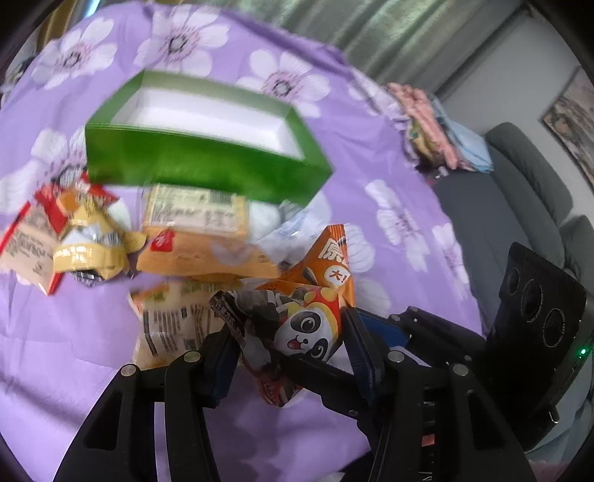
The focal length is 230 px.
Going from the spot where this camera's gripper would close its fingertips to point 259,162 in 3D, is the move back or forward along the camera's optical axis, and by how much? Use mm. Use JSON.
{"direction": "forward", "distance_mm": 76}

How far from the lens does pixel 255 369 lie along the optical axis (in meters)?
0.103

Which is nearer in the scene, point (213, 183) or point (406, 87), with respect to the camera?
point (213, 183)

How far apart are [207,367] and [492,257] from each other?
836 mm

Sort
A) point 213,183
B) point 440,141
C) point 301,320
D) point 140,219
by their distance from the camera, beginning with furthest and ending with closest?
1. point 440,141
2. point 213,183
3. point 140,219
4. point 301,320

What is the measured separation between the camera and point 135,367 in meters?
0.064

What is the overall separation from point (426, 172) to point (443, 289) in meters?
0.494

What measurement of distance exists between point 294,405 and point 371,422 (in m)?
0.100

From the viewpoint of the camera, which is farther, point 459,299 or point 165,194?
point 459,299

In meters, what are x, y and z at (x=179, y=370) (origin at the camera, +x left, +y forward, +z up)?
(0.041, 0.066, -0.041)

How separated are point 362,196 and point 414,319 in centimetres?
30.0

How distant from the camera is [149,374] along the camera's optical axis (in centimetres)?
6.5

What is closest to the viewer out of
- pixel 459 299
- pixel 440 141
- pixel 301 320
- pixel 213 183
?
pixel 301 320

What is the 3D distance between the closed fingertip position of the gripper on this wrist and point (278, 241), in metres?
0.088

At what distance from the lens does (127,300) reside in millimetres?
131

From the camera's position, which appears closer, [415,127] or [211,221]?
[211,221]

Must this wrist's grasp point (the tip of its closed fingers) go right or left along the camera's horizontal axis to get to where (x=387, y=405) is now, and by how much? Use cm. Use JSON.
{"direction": "right", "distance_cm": 3.3}

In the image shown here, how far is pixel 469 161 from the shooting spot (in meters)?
0.608

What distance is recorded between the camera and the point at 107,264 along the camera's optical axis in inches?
4.13

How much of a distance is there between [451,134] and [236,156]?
2.652 feet

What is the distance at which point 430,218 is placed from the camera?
637 millimetres

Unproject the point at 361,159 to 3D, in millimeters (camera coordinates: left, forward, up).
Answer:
(-170, 532, 241)

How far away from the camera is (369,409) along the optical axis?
0.232 ft

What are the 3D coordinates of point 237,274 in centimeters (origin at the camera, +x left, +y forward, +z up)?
(3.3, 12.7, -1.2)

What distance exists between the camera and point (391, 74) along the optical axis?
0.860 m

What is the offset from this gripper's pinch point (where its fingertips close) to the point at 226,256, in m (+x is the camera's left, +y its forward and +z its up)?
(0.040, 0.000, 0.033)

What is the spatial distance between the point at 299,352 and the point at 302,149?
28.6 centimetres
